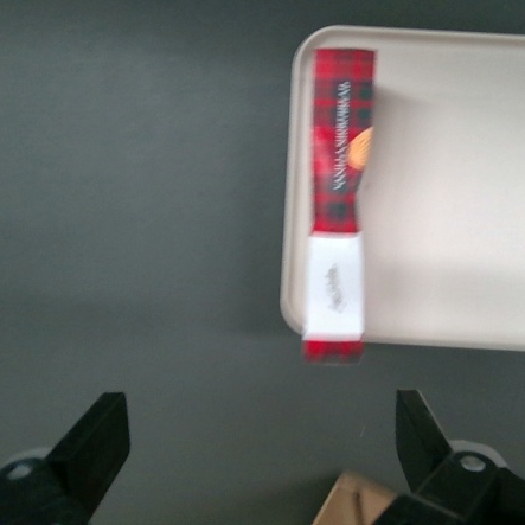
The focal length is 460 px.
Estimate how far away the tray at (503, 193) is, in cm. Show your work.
Physical size ≈ 27.2 cm
Opposite edges: (473, 346), (489, 34)
Size in pixels = √((489 − 473)² + (346 − 34)²) = 312 px
Distance = focal length × physical size ÷ size in pixels = 460 × 27.2 ÷ 312 = 40.1 cm
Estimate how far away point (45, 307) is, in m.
0.432
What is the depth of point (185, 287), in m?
0.425
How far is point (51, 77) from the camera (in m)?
0.399
